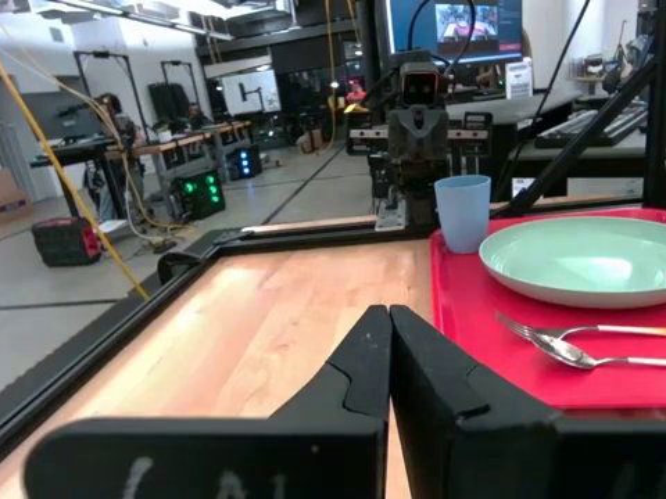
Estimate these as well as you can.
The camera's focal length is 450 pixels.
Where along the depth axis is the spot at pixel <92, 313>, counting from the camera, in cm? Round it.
~292 centimetres
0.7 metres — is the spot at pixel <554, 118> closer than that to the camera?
no
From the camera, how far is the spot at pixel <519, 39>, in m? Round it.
~1.36 metres
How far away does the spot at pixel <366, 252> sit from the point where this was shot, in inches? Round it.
~28 inches
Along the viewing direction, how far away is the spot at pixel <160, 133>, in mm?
~4825 millimetres
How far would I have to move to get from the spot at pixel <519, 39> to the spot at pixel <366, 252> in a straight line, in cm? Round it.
~105 centimetres
